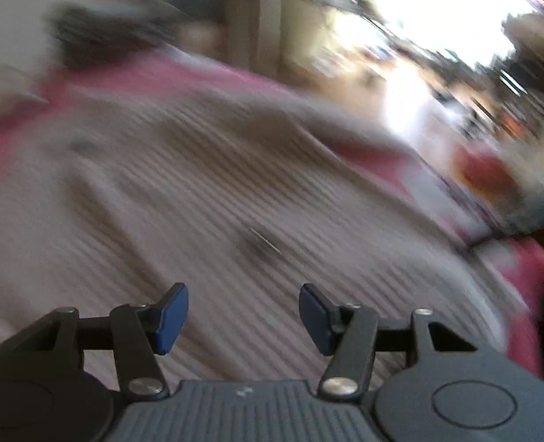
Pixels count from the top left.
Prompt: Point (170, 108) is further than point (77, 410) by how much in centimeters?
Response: 38.1

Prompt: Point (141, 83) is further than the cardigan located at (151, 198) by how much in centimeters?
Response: 22.6

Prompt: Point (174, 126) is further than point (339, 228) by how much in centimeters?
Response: 6.5

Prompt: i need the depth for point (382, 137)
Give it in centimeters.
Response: 45.4

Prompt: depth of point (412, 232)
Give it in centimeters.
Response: 34.9

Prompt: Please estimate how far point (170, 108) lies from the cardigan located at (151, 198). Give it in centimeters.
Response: 16.6

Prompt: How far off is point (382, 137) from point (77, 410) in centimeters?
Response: 47.9

